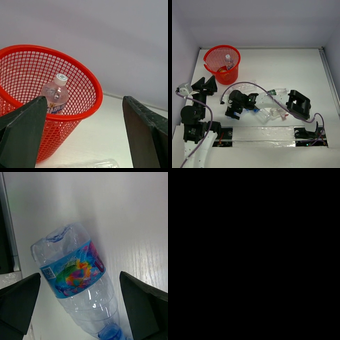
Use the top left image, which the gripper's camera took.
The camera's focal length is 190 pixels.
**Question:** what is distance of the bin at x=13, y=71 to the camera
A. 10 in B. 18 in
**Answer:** B

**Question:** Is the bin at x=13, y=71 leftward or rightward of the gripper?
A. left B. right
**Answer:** A

